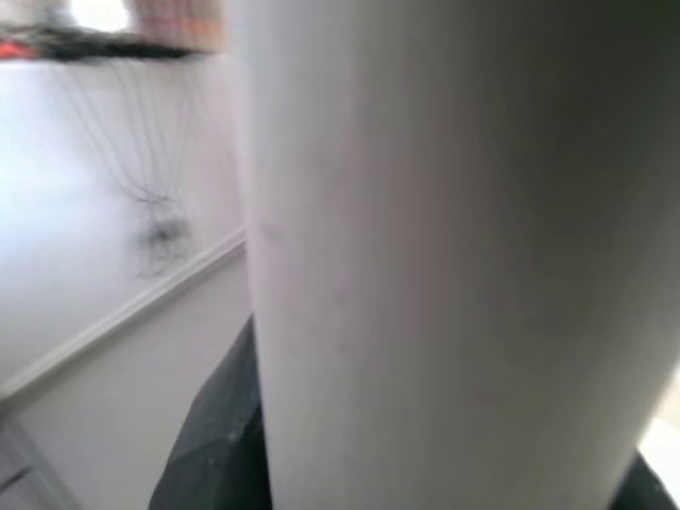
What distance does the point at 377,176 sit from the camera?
0.168ft

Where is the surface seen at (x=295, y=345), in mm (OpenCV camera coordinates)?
(-6, 13, 58)

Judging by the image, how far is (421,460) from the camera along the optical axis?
0.193 feet

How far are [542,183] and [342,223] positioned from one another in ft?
0.079

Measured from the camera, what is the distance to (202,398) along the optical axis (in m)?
0.064

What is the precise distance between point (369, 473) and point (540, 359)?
1.11 inches

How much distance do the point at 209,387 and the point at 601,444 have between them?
0.184 feet

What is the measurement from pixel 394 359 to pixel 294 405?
0.016 m

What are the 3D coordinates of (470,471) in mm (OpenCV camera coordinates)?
(17, 31, 59)

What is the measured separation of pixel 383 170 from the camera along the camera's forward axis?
0.167 ft

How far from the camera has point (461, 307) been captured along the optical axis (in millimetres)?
53

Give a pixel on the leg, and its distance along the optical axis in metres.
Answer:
(424, 255), 0.052 metres

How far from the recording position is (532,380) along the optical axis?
5.6cm

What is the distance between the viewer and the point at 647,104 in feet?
0.162

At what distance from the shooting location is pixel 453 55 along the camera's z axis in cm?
4.8
